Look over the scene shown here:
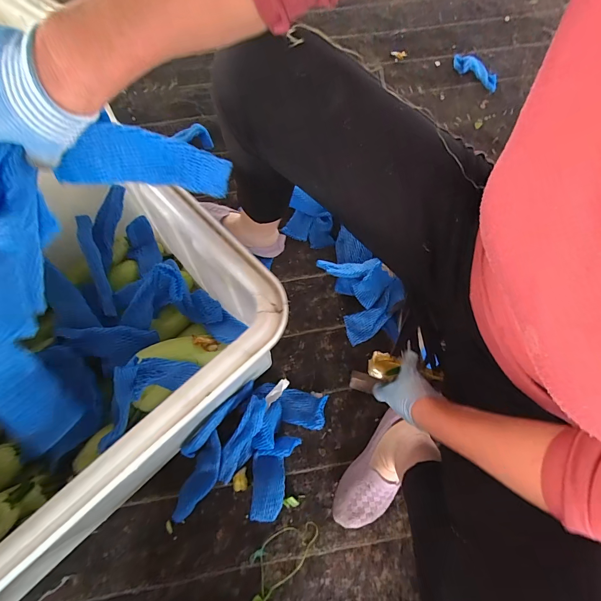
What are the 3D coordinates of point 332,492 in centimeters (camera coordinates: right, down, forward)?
(5.9, 34.9, 60.9)

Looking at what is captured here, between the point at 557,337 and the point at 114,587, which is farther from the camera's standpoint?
the point at 114,587

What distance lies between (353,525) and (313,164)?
569 mm

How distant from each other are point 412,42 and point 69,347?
3.823 feet

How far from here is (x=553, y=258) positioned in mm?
199

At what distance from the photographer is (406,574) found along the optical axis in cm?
56.8

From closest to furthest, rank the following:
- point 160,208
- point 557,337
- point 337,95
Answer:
1. point 557,337
2. point 337,95
3. point 160,208

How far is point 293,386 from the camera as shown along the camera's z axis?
0.67 m

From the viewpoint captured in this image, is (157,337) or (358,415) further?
(358,415)

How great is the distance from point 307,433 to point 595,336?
533mm

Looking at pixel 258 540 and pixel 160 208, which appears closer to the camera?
pixel 160 208

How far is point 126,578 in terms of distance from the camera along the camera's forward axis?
55.9 cm

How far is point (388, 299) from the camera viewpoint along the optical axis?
2.244 feet

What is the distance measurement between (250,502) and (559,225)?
0.61 meters

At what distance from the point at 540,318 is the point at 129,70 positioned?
330mm

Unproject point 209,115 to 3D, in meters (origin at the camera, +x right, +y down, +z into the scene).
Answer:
(-0.236, -0.483, 0.874)

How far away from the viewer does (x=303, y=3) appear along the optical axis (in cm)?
25.3

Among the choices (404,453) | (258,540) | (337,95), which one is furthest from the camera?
(258,540)

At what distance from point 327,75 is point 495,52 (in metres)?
1.01

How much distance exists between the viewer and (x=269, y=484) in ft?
1.95

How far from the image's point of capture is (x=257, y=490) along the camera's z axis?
59.1cm

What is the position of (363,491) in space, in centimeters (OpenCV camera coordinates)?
(10.5, 32.0, 56.3)

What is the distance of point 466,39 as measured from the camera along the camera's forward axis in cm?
99.3
